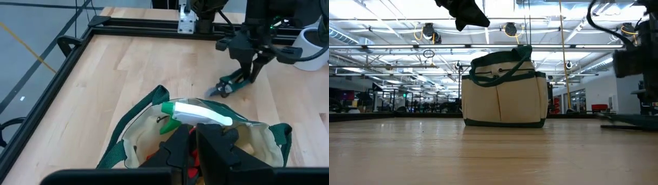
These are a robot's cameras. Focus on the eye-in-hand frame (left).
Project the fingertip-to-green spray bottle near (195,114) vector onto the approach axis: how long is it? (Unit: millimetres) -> 99 millimetres
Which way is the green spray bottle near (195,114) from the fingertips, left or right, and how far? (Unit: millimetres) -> 16 millimetres right
